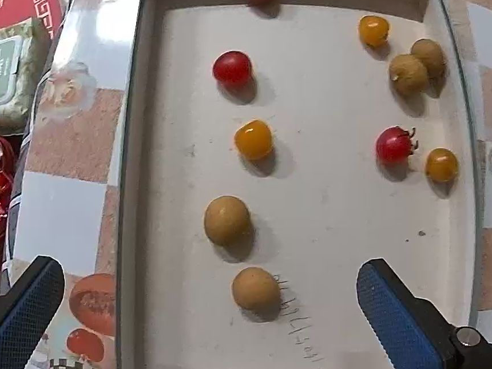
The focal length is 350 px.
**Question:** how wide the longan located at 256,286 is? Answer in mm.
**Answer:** 26 millimetres

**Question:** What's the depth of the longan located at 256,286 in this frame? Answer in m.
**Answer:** 0.175 metres

